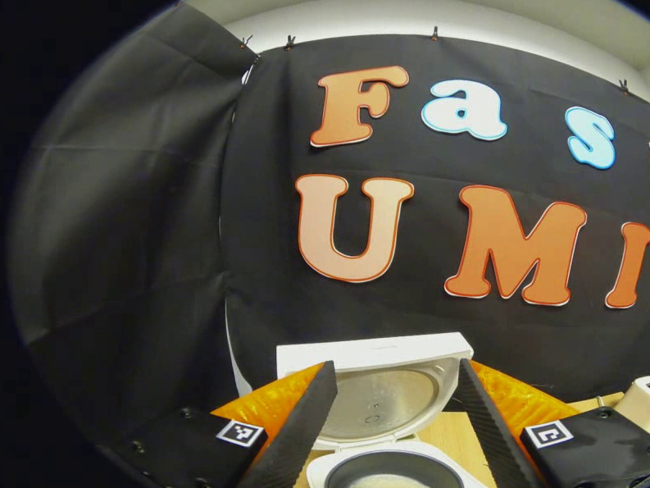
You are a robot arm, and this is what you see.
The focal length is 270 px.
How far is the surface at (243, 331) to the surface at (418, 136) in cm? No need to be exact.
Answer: 90
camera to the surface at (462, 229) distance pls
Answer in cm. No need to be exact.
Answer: 56
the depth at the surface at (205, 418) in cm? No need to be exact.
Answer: 8
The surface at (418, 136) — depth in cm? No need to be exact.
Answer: 60
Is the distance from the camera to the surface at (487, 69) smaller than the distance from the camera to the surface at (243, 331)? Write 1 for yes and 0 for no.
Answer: 1
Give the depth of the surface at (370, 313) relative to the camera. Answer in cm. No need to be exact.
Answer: 68
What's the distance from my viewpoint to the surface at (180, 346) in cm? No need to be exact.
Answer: 66
